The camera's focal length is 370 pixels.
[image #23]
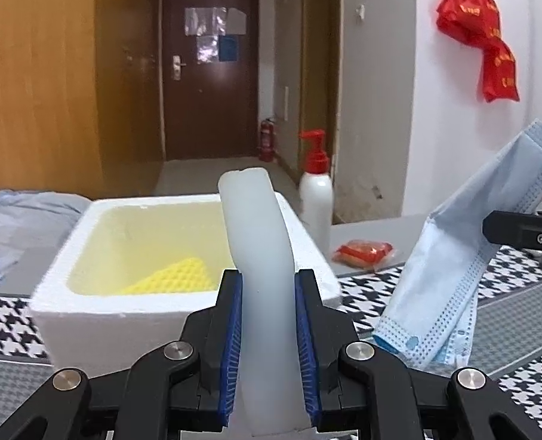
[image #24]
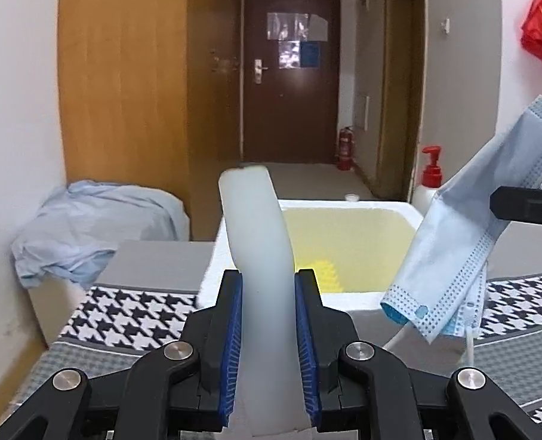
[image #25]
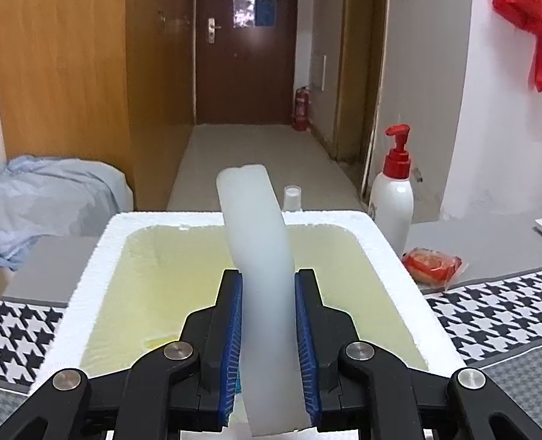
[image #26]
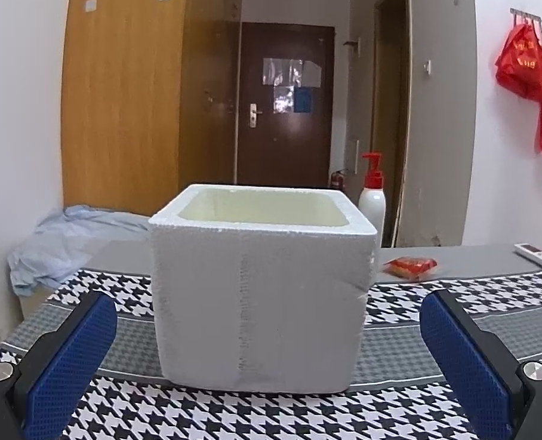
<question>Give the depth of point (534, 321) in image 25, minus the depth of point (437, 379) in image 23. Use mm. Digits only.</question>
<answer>284</answer>
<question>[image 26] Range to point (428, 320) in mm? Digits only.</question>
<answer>107</answer>
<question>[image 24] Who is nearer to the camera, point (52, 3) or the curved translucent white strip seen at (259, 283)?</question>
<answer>curved translucent white strip seen at (259, 283)</answer>
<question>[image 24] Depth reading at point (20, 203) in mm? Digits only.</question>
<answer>1140</answer>
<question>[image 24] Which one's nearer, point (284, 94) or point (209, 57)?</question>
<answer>point (209, 57)</answer>
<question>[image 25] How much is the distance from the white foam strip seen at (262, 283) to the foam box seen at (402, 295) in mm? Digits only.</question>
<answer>95</answer>
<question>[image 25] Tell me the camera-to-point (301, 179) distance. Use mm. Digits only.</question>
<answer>2628</answer>
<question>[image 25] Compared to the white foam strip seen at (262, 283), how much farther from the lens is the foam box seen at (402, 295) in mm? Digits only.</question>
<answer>60</answer>
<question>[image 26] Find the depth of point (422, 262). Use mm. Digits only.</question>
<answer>571</answer>
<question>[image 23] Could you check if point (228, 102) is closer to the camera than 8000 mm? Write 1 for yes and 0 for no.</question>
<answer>1</answer>
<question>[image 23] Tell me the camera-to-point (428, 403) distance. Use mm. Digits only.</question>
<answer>68</answer>
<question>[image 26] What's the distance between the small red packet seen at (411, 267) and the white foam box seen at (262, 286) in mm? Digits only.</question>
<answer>372</answer>
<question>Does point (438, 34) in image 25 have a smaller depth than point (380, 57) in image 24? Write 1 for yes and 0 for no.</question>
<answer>1</answer>
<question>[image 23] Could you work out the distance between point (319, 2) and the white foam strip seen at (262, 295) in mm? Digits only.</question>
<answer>2944</answer>
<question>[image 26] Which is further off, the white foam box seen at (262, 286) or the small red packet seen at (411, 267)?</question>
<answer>small red packet</answer>
